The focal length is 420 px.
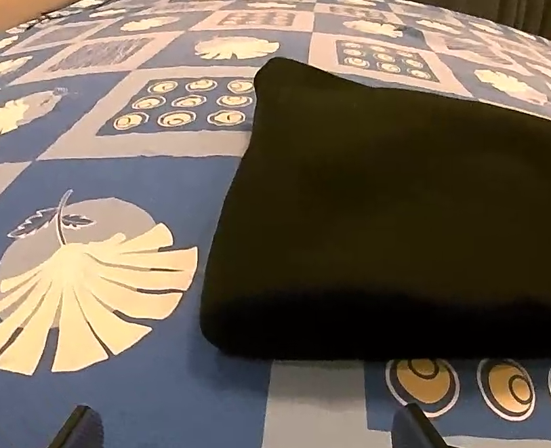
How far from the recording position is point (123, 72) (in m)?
0.514

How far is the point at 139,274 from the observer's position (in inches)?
8.16

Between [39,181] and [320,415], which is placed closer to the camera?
[320,415]

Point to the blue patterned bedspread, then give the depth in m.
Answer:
(137, 428), 0.140 m

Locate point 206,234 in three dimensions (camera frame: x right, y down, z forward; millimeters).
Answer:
(-39, 5, 235)

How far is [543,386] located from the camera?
163 mm

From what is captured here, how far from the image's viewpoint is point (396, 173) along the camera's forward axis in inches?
8.17

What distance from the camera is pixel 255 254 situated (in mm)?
165

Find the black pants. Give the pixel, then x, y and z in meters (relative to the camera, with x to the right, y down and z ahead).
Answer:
[421,224], at (0.066, -0.001, 0.183)

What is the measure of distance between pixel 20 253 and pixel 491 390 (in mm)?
269

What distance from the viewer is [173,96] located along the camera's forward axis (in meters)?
0.421

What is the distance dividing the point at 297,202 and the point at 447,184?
0.083 metres

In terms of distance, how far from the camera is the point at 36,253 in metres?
0.220

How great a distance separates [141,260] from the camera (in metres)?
0.216

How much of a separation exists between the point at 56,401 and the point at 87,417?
73 mm

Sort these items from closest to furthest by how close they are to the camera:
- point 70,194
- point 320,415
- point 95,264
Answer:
point 320,415 < point 95,264 < point 70,194

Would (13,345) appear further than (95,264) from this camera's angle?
No

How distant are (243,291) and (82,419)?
0.078 meters

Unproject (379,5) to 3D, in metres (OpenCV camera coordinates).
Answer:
(0.346, -0.730, 1.204)
